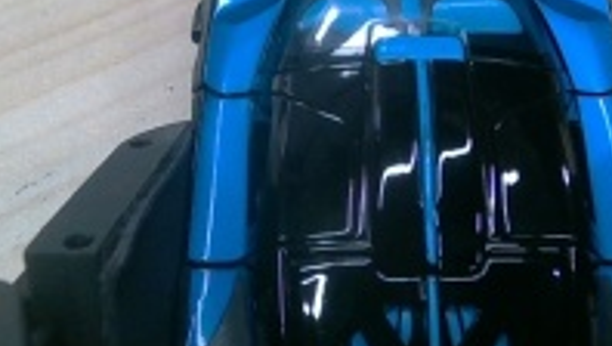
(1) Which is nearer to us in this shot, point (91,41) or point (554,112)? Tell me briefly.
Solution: Point (554,112) is nearer the lens.
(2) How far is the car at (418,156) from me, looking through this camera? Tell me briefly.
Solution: Close to 3.0 inches.
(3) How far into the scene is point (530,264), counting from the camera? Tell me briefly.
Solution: It's about 2.9 inches away.
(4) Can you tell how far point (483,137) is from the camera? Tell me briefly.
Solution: About 3.1 inches from the camera.
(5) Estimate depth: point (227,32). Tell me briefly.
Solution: Estimated at 3.6 inches.
